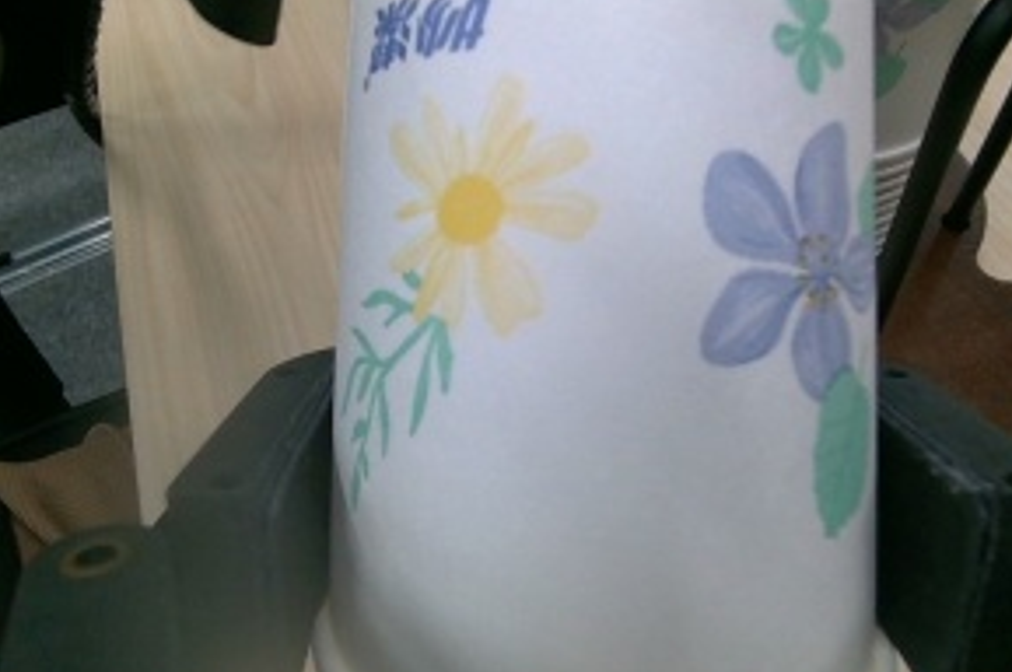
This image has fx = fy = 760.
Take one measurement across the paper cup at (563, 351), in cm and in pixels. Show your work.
Actual size ≈ 4.4 cm
Edges: (337, 351), (873, 351)
Apparent size = 873 − 337 = 536 px
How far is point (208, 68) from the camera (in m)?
0.374
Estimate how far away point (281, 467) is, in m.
0.065
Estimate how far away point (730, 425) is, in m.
0.054
